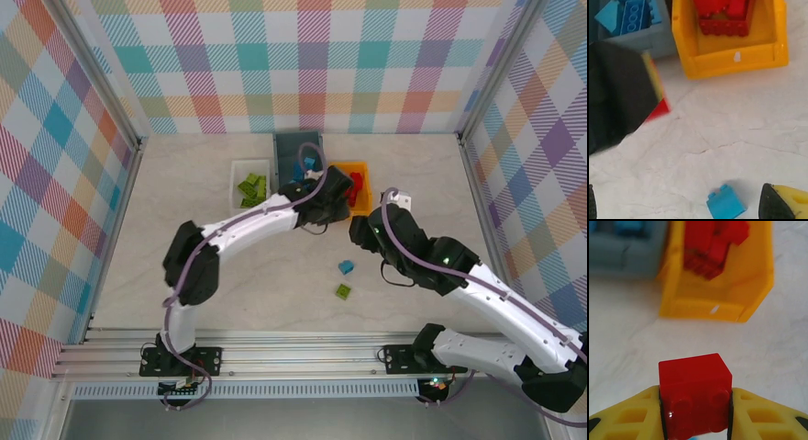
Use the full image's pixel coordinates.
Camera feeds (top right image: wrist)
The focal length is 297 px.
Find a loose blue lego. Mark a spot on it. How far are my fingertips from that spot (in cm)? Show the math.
Where the fingertips would meet: at (676, 201), depth ≈ 9.3 cm
Loose blue lego: at (724, 203), depth ≈ 29.6 cm
Forward = object depth - fingertip depth = 29.6 - 9.3 = 20.3 cm
Right of the fingertips ≈ 5.2 cm
Down from the fingertips ≈ 7.9 cm
Straight-line distance = √(forward² + right² + down²) = √(20.3² + 5.2² + 7.9²) = 22.4 cm
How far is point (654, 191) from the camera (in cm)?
35.2
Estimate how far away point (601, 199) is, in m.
0.369
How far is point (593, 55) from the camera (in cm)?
16.7
